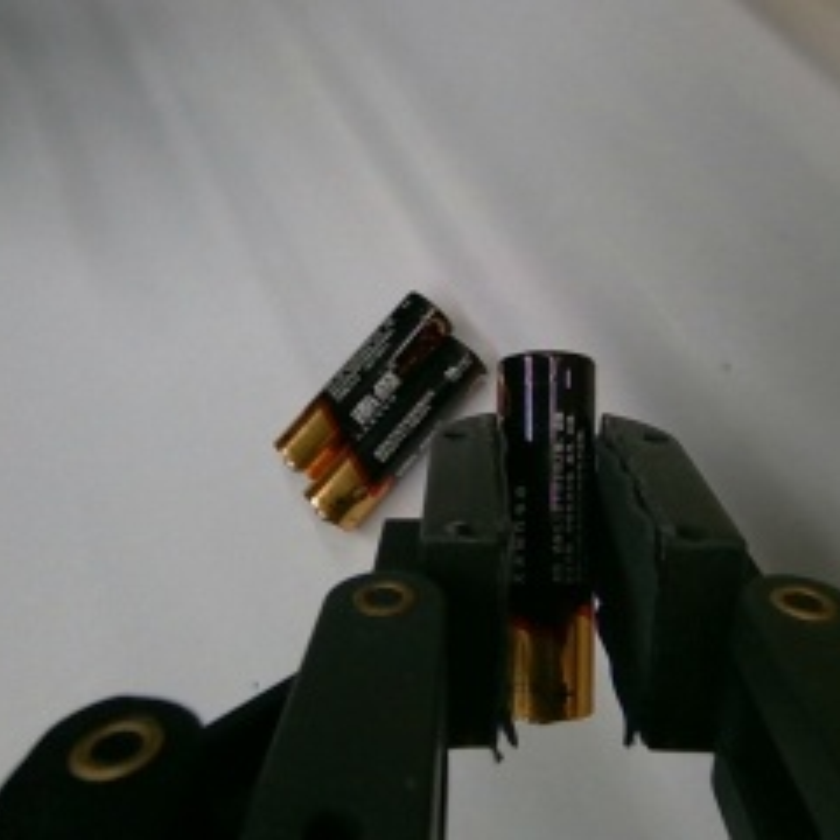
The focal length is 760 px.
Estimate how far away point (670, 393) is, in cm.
16.7
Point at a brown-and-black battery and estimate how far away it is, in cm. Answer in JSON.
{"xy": [547, 376], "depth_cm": 9.5}
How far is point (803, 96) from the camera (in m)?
0.183
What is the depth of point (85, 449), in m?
0.205
